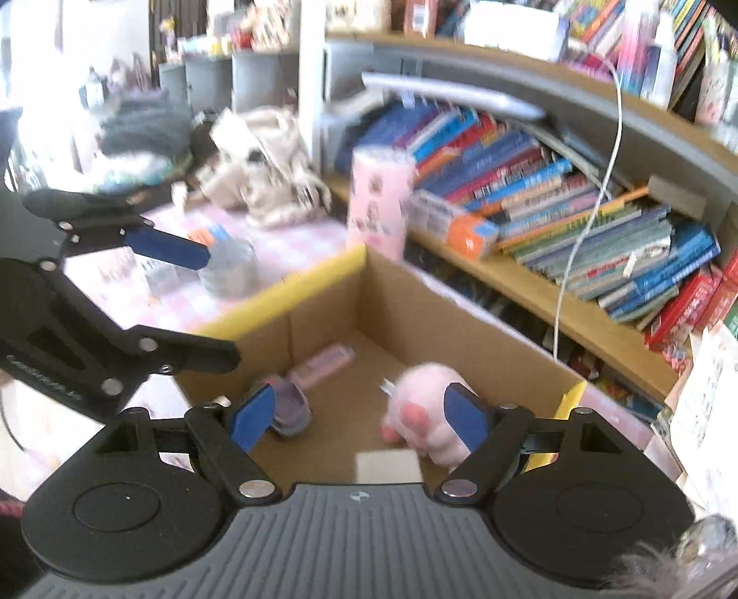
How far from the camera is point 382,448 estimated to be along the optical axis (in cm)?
29.7

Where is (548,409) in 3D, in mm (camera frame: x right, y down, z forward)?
(162, 87, 250)

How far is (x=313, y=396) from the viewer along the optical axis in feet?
1.100

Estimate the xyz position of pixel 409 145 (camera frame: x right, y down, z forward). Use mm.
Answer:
(88, -266, 523)

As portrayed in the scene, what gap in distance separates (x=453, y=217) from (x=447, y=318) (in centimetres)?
24.2

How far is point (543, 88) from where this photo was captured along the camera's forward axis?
0.360m

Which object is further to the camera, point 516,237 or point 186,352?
point 516,237

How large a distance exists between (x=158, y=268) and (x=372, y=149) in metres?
0.338

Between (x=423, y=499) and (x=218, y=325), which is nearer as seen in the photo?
(x=423, y=499)

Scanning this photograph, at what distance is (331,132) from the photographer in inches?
23.09

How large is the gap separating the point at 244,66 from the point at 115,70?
6.442ft

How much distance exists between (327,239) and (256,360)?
0.307 m

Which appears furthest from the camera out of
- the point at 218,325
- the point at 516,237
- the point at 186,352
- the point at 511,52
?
the point at 516,237

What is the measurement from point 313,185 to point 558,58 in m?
0.434

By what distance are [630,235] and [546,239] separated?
0.126m

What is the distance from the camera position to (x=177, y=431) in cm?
7.5

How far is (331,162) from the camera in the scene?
2.102ft

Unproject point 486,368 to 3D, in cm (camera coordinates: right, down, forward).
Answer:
(11.5, 5.4, 28.6)

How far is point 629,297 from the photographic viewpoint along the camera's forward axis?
36.6 centimetres

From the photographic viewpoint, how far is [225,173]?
1.799ft

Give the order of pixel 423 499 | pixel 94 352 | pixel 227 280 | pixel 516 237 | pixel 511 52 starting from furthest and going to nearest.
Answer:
pixel 516 237 > pixel 227 280 > pixel 511 52 > pixel 94 352 > pixel 423 499

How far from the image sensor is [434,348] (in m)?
0.324
